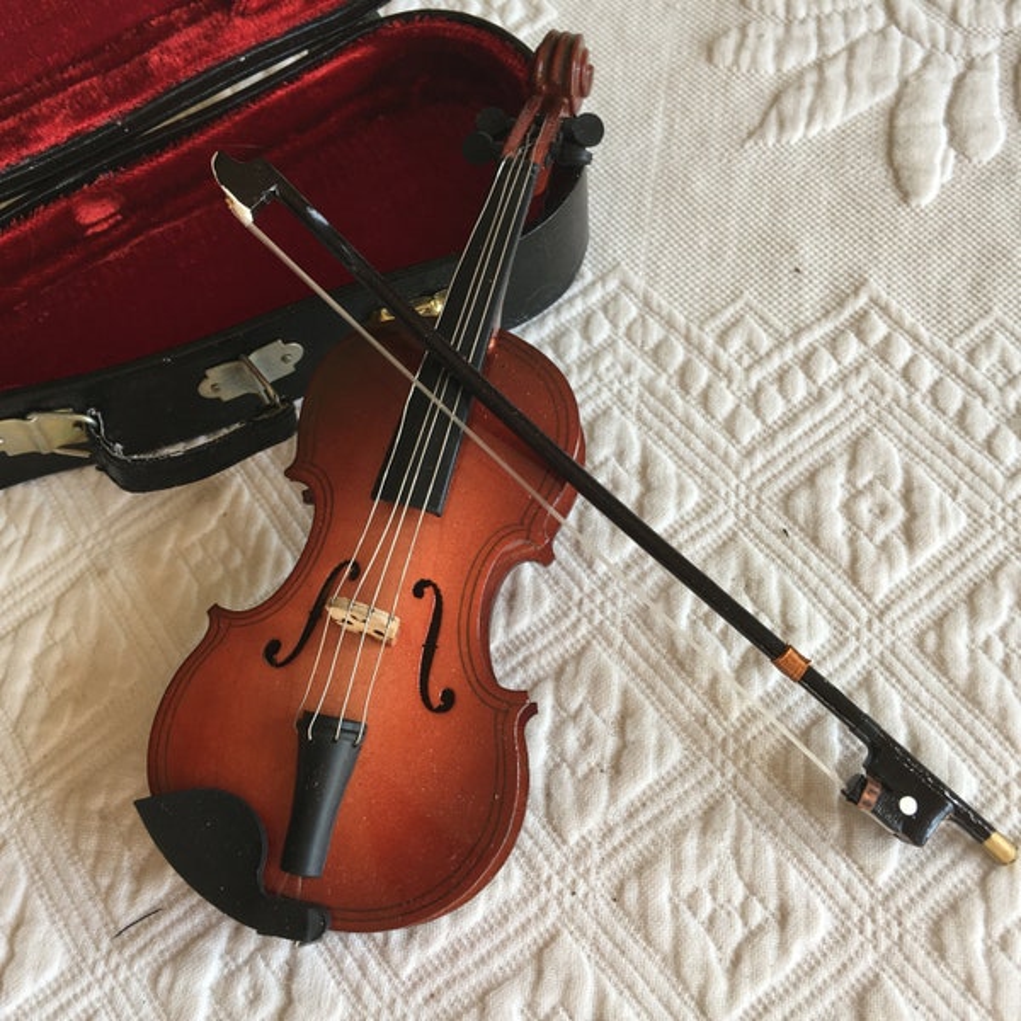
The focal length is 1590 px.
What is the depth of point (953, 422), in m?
0.34
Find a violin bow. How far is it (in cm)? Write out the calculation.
Pixel: (887, 759)
Edge pixels: (220, 154), (1009, 861)
Apparent span = √((1009 − 220)² + (861 − 154)²) = 1059 px
Actual span ≈ 19.4 cm
Distance from the camera = focal length × actual span / apparent span = 1590 × 19.4 / 1059 = 29.1 cm
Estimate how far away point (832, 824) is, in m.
0.30
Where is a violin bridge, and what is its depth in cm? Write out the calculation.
Pixel: (365, 620)
Edge pixels: (327, 604), (395, 632)
Apparent span = √((395 − 327)² + (632 − 604)²) = 74 px
Actual span ≈ 1.3 cm
Distance from the camera = focal length × actual span / apparent span = 1590 × 1.3 / 74 = 27.9 cm
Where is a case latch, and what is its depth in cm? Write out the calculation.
Pixel: (252, 373)
Edge pixels: (199, 392), (303, 353)
Apparent span = √((303 − 199)² + (392 − 353)²) = 111 px
Actual span ≈ 2.3 cm
Distance from the camera = focal length × actual span / apparent span = 1590 × 2.3 / 111 = 32.9 cm
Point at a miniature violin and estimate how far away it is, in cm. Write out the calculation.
Pixel: (404, 598)
Edge pixels: (342, 924), (553, 33)
Apparent span = √((553 − 342)² + (924 − 33)²) = 916 px
Actual span ≈ 16.7 cm
Distance from the camera = focal length × actual span / apparent span = 1590 × 16.7 / 916 = 29.0 cm
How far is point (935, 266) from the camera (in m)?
0.35
